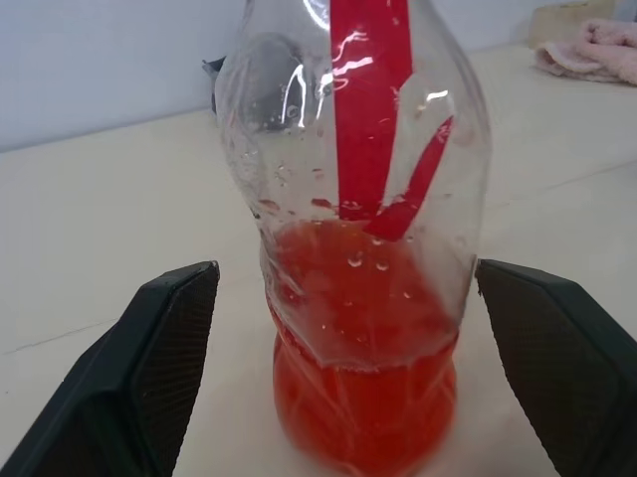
Which of the two, the spot at (163, 446) or the spot at (297, 392), is further from the camera?
The spot at (297, 392).
Estimate the distance from the camera to the spot at (334, 377). In mm, please. A rough figure will do. Don't use digits.
Ninety-two millimetres.
At what distance from the camera does the spot at (368, 453) appear? In mm, please. A rough figure will do. Don't use digits.
One hundred nine millimetres.
Can you tell how far the spot at (158, 293) is from the camera? In mm, please. A rough figure will do. Don't use digits.
Seventy-four millimetres.
Give me the range from the camera to the spot at (588, 357). In mm, please. A rough figure will do. Don't use digits.
Sixty-two millimetres.
Taking depth into account, what's the distance between the spot at (588, 357) and the spot at (163, 446)? In mm, please. A rough figure will do. Don't use digits.
Seventy-one millimetres.
If you stretched a string from the spot at (368, 453) straight to the spot at (297, 392), how long would it be? In mm, please. A rough figure will do. Don't use digits.
Twenty-seven millimetres.
